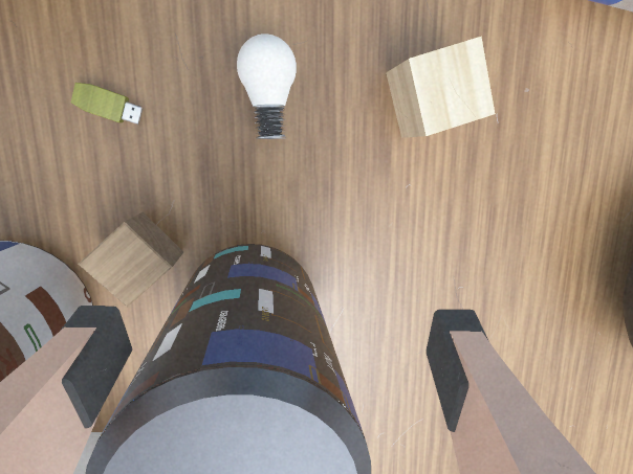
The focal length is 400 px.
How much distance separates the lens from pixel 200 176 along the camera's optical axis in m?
0.190

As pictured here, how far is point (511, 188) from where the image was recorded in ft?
0.692

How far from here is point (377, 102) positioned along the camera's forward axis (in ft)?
0.632

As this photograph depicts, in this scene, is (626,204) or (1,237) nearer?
(1,237)

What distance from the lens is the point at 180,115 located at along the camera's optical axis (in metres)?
0.183

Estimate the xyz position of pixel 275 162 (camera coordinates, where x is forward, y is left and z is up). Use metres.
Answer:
(0.193, 0.020, 0.036)

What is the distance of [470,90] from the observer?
0.166 metres

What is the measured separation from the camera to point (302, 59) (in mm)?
184

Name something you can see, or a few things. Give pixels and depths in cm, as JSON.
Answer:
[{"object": "plug", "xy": [105, 104], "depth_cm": 17.4}, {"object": "cube", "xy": [132, 258], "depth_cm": 16.8}, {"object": "bulb", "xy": [267, 81], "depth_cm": 16.3}, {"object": "block", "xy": [441, 89], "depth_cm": 16.4}, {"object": "can", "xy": [237, 392], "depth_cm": 8.3}]

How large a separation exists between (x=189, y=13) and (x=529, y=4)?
159 millimetres

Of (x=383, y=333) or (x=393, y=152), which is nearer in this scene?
(x=393, y=152)

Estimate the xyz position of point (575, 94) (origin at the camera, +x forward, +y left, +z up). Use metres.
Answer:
(0.204, -0.133, 0.073)

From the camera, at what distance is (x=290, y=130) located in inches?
7.50

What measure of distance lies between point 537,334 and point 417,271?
87 millimetres

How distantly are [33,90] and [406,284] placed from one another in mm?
197

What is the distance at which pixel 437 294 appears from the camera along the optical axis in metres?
0.219

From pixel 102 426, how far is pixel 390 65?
0.774ft
